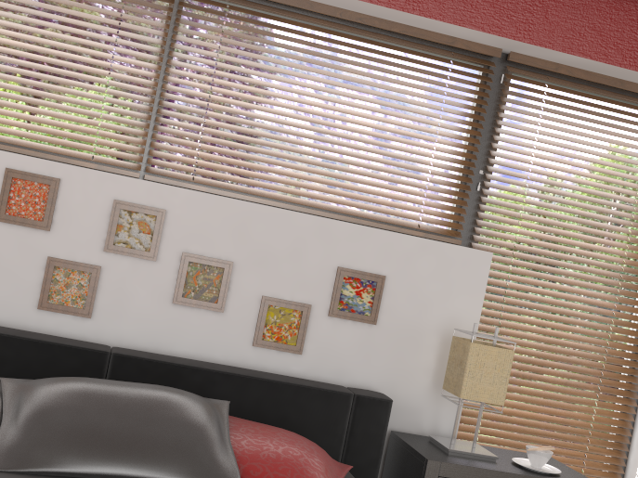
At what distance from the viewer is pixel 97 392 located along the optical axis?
7.88 ft

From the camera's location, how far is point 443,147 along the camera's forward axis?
3.73 meters

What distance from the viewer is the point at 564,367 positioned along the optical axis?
384cm

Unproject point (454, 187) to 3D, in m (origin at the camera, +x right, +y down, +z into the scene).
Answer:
(0.59, -0.23, 3.67)

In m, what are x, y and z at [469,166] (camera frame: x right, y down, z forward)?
(0.66, -0.32, 3.69)

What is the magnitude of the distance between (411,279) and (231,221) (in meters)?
0.77

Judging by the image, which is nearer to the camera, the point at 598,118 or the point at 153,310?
the point at 153,310

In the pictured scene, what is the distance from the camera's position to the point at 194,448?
237 centimetres

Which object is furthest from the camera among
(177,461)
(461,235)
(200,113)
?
(461,235)

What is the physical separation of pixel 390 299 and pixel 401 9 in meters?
1.19

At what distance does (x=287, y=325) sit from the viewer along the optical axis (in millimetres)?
3236

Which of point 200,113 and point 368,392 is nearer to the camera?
point 368,392

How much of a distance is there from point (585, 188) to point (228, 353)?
1.82m

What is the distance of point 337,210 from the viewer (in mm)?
3556

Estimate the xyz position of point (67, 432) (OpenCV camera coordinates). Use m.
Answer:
(-0.70, 0.54, 2.26)

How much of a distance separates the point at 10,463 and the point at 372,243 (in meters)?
1.65

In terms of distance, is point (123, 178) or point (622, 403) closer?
point (123, 178)

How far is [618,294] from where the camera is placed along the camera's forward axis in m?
3.96

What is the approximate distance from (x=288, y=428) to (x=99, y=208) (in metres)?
1.08

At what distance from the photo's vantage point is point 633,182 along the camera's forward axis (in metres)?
3.96

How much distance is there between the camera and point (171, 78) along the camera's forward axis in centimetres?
338

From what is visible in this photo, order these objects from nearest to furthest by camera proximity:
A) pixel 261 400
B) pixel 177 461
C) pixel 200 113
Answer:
pixel 177 461 → pixel 261 400 → pixel 200 113

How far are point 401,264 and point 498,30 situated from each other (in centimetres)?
108
